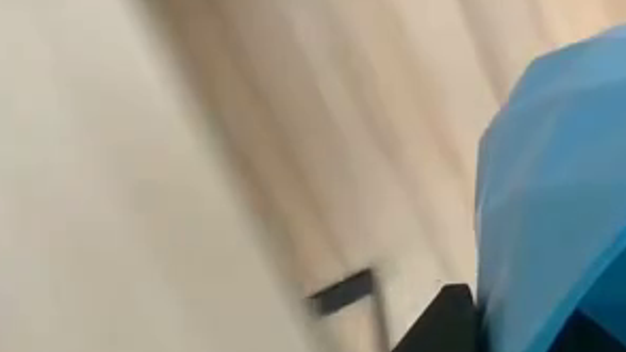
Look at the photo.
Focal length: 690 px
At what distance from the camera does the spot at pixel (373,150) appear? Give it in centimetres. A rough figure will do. 30 centimetres
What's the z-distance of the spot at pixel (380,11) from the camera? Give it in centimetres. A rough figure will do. 29 centimetres
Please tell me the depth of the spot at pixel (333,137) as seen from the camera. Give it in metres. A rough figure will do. 0.30 metres
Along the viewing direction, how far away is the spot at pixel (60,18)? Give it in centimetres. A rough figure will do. 23 centimetres
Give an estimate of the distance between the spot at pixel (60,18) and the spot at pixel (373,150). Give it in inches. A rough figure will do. 5 inches
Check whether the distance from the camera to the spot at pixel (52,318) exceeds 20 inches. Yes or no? No
